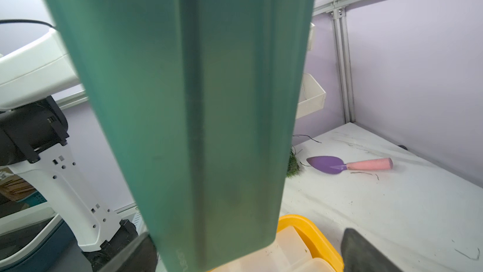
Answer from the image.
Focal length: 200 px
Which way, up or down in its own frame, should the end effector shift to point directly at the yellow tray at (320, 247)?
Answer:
down
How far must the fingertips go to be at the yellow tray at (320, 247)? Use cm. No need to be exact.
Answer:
30 cm
